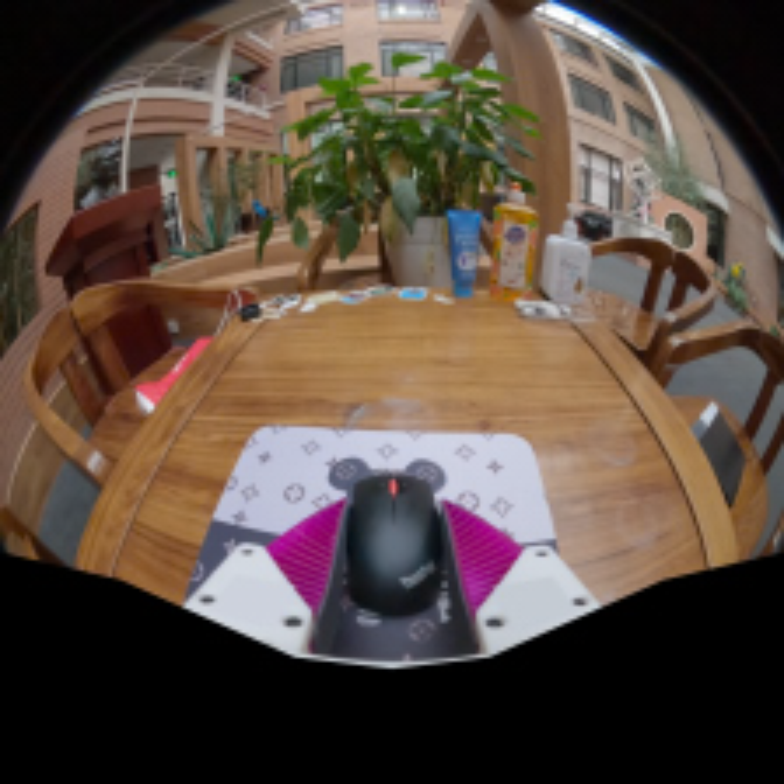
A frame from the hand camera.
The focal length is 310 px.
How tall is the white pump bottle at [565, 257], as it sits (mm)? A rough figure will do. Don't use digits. One hundred thirty-four millimetres.
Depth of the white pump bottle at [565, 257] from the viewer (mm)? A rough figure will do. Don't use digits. Four hundred fifty-eight millimetres.
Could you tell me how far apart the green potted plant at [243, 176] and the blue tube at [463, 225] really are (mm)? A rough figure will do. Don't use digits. Six thousand four hundred ninety-four millimetres.
